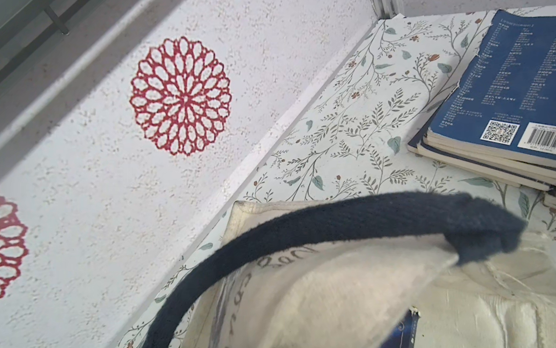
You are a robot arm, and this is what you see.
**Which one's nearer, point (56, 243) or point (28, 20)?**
Point (28, 20)

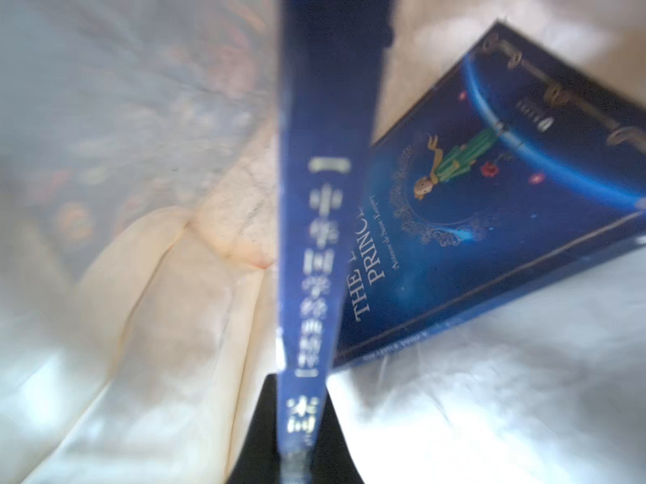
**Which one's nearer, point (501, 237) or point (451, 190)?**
Point (501, 237)

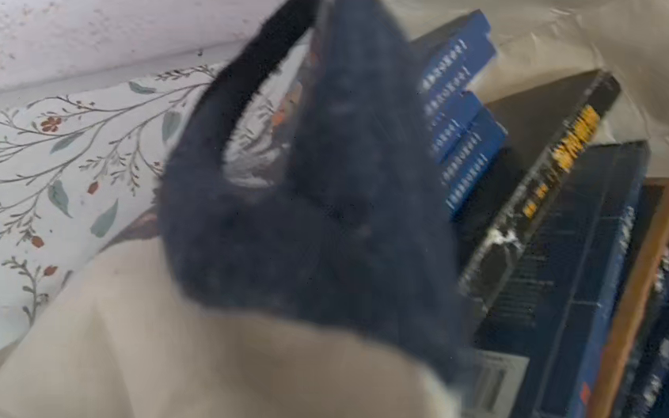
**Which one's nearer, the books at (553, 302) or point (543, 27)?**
The books at (553, 302)

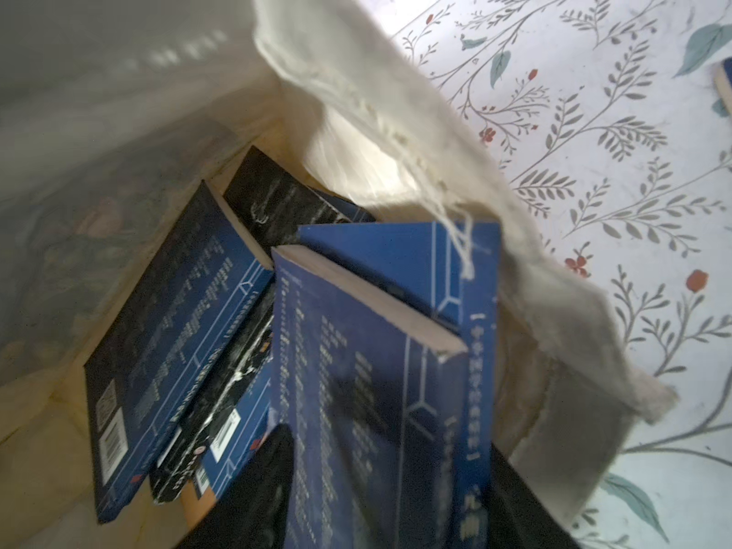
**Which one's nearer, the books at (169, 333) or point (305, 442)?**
Point (305, 442)

